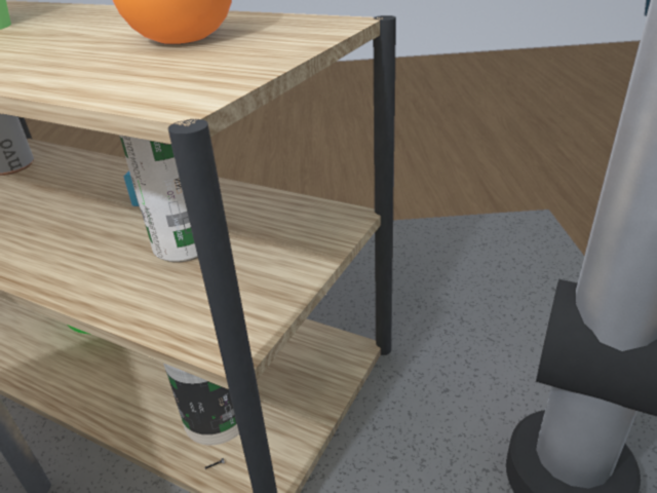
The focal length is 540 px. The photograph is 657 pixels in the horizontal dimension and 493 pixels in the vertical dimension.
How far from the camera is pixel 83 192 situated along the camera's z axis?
56.4 centimetres

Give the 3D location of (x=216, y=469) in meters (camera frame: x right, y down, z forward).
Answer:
(-0.099, 0.197, 0.474)

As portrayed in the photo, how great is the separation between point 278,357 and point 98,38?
1.151 feet

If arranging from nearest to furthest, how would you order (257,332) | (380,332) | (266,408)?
1. (257,332)
2. (266,408)
3. (380,332)

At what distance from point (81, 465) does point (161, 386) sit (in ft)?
0.328

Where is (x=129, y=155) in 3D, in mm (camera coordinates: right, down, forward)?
(-146, -67, 395)

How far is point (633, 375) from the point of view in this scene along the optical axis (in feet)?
1.093

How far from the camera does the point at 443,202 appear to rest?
106.03 inches

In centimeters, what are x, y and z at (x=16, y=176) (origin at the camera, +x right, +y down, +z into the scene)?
(-35.2, -7.9, 60.7)

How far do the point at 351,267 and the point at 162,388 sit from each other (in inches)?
11.50

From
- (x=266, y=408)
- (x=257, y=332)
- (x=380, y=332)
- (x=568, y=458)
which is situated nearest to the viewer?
(x=257, y=332)

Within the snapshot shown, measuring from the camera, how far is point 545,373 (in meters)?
0.361

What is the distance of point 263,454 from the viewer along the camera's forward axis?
0.363 meters

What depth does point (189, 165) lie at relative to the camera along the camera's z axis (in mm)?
241

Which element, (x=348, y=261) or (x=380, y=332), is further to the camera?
(x=380, y=332)

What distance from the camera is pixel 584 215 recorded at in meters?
2.525

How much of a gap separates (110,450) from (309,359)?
0.211m

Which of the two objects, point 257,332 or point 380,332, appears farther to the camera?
point 380,332

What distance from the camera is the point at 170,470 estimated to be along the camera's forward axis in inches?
18.72

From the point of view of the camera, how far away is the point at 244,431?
346 millimetres

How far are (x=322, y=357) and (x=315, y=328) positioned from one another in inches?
1.89

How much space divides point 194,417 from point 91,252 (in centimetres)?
17.1

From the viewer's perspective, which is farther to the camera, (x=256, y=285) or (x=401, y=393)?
(x=401, y=393)
